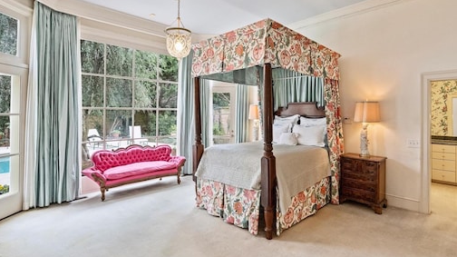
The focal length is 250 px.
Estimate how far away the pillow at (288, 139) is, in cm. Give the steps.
Edge pixels: (277, 142), (297, 142)
Actual size ≈ 36.0 cm
Apparent size = 297 - 277 = 20 px
Depth = focal length × actual size / apparent size = 250 × 36.0 / 20 = 450.0 cm
